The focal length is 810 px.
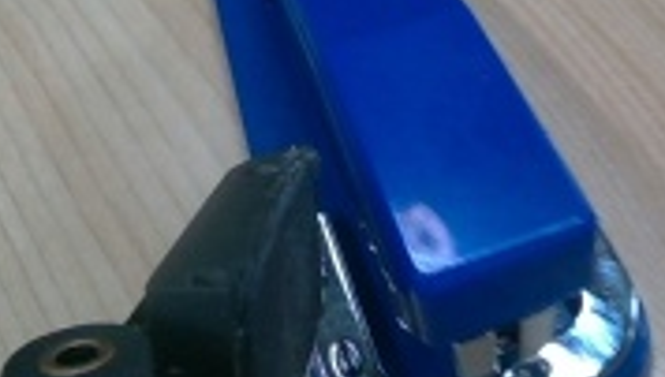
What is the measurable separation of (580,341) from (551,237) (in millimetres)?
43

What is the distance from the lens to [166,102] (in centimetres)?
18.6

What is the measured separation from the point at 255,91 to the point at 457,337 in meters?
0.085

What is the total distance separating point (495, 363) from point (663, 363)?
1.37 inches

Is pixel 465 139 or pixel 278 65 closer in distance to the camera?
pixel 465 139

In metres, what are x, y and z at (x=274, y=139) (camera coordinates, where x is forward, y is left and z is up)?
(0.160, 0.011, 0.009)

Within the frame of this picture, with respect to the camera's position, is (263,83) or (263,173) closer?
(263,173)

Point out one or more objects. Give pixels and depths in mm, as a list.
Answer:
- glossy blue metal-hinged stapler (420, 143): 105 mm

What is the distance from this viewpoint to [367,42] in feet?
0.394

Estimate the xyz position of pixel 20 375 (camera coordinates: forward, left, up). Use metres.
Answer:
(0.070, 0.025, -0.015)

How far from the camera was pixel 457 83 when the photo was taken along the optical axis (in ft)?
0.361

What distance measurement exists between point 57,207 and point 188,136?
0.097 ft

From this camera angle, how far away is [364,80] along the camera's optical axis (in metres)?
0.111

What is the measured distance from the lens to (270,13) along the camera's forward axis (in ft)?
0.578

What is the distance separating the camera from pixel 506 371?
0.127 m

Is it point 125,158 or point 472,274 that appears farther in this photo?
point 125,158

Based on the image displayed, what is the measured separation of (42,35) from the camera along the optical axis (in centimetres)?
20.2

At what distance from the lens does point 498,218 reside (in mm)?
95
